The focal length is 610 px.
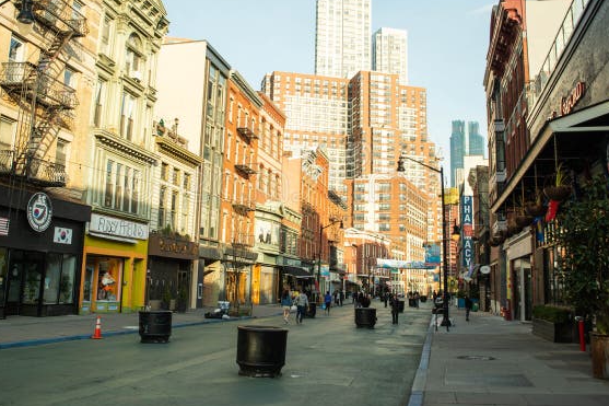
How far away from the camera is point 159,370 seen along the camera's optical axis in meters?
13.3

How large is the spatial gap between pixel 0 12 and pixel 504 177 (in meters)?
31.1

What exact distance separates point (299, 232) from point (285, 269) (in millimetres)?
9697

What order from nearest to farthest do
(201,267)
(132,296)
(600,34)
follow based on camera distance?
(600,34) < (132,296) < (201,267)

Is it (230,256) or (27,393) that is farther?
(230,256)

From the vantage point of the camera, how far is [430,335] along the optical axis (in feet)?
84.5

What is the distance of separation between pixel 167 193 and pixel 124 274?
6.96 meters

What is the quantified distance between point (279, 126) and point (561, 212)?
2054 inches

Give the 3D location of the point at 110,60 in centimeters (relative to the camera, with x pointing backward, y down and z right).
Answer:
(-3284, -778, -1060)

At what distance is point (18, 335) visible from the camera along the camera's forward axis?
19.3 m

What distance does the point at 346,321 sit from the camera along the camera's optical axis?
37.2 metres

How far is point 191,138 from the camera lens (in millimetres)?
44788

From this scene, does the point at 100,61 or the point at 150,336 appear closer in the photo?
the point at 150,336

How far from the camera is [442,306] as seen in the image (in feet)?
121

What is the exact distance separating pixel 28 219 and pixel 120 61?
12035 millimetres

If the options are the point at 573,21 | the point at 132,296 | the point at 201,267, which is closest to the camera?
the point at 573,21

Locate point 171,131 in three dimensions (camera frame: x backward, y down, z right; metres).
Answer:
(-40.61, -4.77, -8.96)

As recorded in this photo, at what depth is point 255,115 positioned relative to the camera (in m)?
57.5

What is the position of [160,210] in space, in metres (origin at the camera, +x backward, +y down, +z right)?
(-39.29, 0.48, -9.32)

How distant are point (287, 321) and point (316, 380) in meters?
22.2

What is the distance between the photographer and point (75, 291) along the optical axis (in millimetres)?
30432

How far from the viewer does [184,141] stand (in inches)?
1684

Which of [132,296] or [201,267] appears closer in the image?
[132,296]
